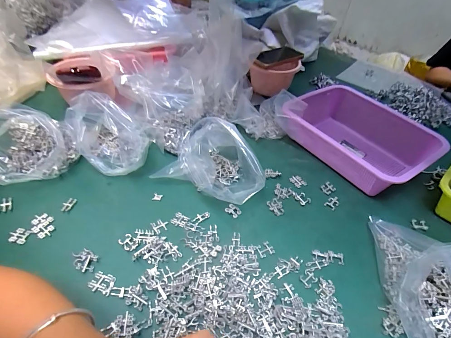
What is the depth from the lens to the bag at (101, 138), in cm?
51.6
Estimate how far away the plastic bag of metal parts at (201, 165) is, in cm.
50.0
